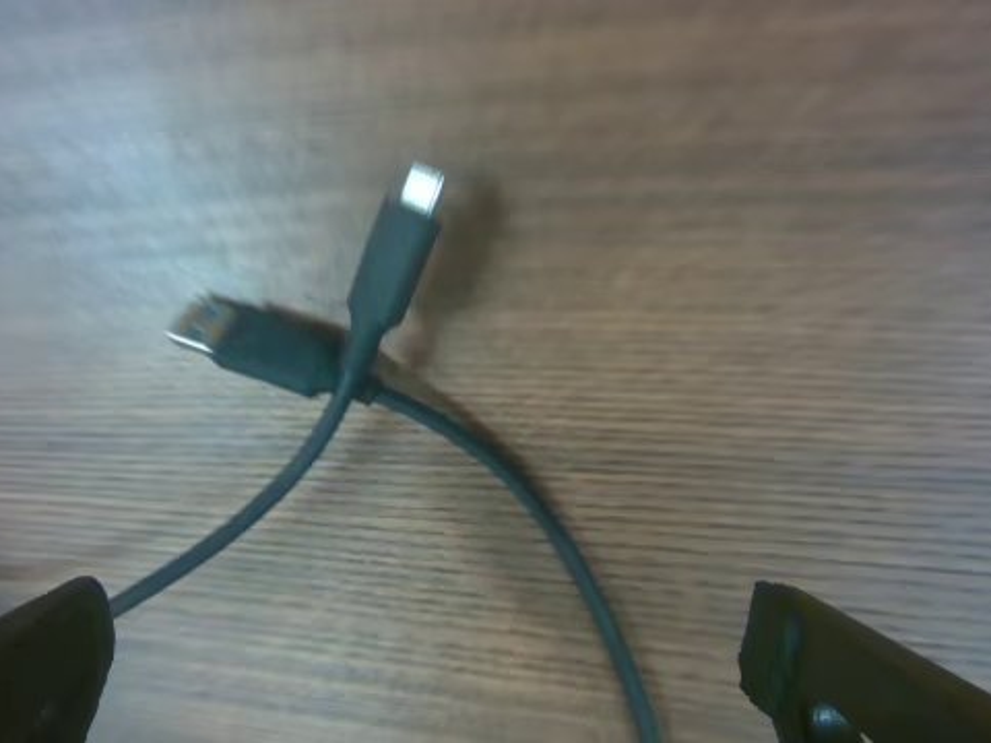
[request] fingers to the silver-tipped plug @ (405, 230) how far
Use metres. Answer in a sentence.
[reply] The gap is 0.070 metres.
